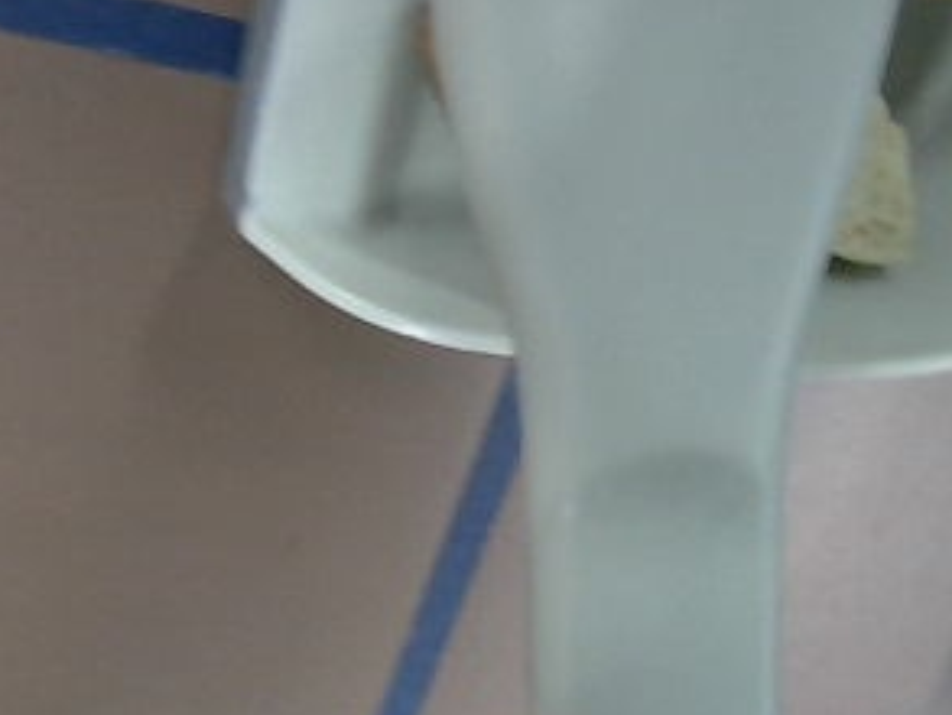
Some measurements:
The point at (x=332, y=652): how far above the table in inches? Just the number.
0.0
